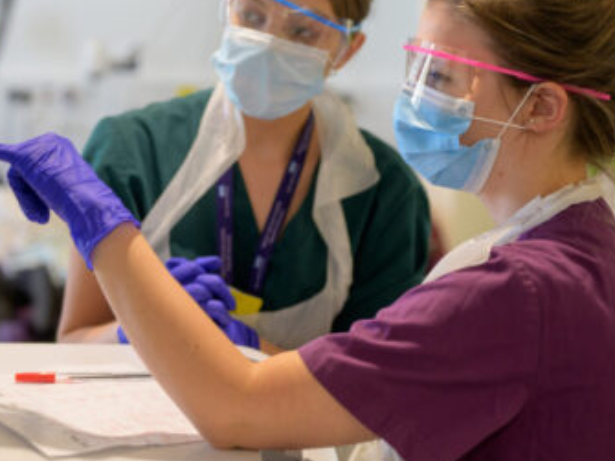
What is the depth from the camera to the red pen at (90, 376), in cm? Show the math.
Opposite edges: (13, 378), (149, 377)
Physical span parallel to the image plane ≈ 17.0 cm
Span in pixels = sqrt((149 - 13)^2 + (378 - 377)^2) = 136 px
Focal length ≈ 900 px
Distance from the camera = focal length * physical span / span in pixels = 900 * 17.0 / 136 = 112.5 cm
